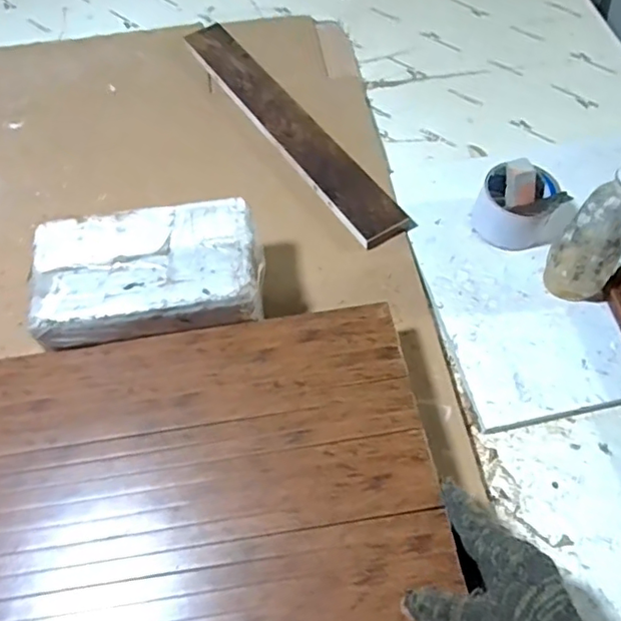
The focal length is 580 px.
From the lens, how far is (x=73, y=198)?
71.0cm

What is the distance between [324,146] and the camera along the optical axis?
2.309 ft

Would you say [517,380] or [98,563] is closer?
[98,563]

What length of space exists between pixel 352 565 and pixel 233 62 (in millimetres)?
662

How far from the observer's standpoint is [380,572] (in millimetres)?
413

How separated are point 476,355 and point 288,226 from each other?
9.78 inches

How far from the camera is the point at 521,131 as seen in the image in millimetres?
749

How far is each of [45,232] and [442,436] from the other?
0.414 m

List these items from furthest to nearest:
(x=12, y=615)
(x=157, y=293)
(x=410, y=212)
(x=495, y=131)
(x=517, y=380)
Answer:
1. (x=495, y=131)
2. (x=410, y=212)
3. (x=517, y=380)
4. (x=157, y=293)
5. (x=12, y=615)

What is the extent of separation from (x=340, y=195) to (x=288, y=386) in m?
0.267

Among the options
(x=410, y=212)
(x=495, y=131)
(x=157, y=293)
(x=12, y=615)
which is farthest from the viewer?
(x=495, y=131)

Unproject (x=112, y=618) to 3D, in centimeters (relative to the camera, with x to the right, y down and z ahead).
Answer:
(-13.9, 21.6, 40.8)

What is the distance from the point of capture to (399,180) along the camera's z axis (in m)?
0.706

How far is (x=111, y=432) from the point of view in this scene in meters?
0.479

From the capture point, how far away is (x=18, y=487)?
1.495ft

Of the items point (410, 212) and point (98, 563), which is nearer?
point (98, 563)

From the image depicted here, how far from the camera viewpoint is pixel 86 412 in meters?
0.491

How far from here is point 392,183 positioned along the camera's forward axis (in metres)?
0.700

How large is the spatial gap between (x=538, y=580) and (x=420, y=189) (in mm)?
455

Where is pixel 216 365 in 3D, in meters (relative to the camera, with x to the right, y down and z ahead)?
(-0.082, 0.048, 0.511)

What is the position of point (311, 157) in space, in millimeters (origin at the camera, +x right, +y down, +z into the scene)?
(1, -183, 697)

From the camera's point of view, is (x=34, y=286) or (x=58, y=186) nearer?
(x=34, y=286)

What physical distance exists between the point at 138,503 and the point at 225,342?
151mm
